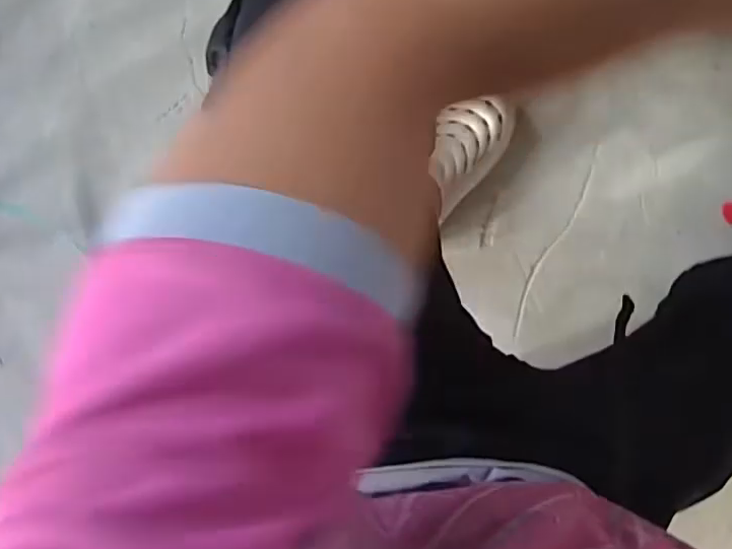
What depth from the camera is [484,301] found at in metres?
0.800

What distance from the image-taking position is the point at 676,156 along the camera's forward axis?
2.415ft

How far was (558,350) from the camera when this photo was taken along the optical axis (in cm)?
81.0

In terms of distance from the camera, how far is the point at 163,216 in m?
0.180

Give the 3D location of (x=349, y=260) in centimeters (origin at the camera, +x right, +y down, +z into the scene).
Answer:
(-0.4, -0.4, 16.9)

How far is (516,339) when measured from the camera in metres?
0.805

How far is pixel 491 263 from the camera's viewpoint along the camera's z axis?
79.0 cm

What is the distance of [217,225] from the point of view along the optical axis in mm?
173

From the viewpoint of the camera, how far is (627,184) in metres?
0.751

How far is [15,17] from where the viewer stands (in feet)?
3.022
